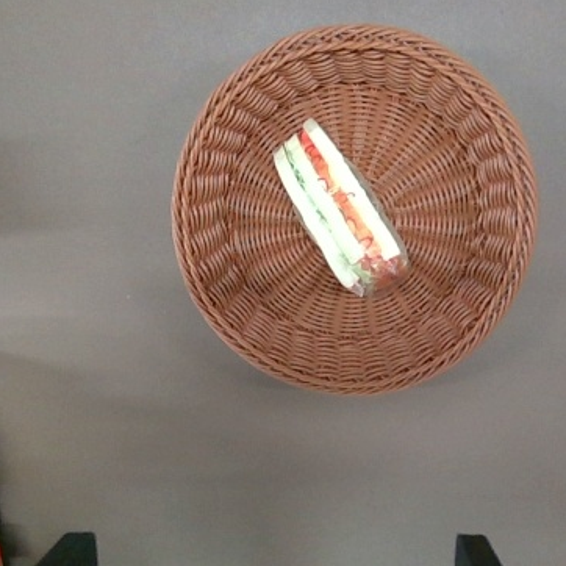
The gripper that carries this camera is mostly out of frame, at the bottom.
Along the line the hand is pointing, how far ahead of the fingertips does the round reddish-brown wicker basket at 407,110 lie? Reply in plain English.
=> The forward distance from the fingertips along the gripper's pointing direction to the round reddish-brown wicker basket at 407,110 is 36.7cm.
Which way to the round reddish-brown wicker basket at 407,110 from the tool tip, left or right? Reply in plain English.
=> Measured against the claw, the round reddish-brown wicker basket at 407,110 lies right.
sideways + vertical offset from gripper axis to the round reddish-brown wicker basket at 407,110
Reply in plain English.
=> The sideways and vertical offset from the gripper's axis to the round reddish-brown wicker basket at 407,110 is 8.0cm right and 19.0cm up.
